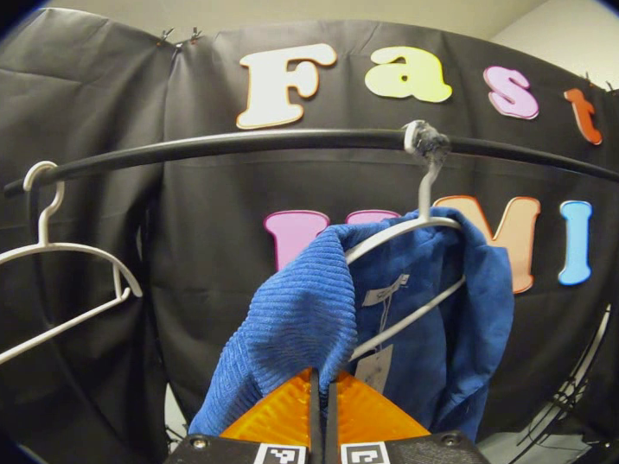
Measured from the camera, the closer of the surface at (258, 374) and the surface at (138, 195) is the surface at (258, 374).
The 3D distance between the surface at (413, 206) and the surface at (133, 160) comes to 55.8 centimeters.
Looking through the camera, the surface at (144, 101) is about 59.1 centimeters away.
